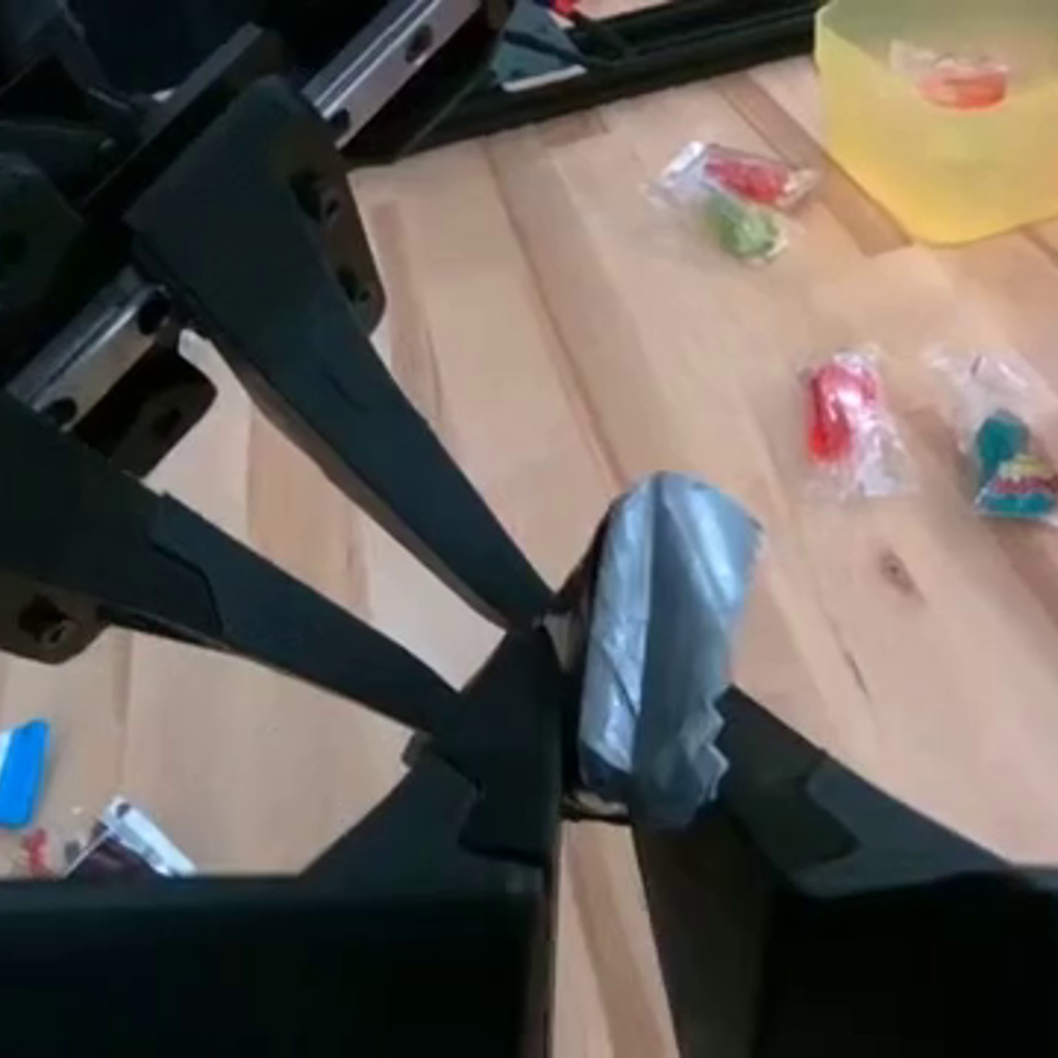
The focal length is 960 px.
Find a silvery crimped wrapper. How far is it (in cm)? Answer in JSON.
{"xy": [650, 692], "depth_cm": 7.9}
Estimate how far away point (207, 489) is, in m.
0.39
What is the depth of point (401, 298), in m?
0.46
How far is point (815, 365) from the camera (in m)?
0.38
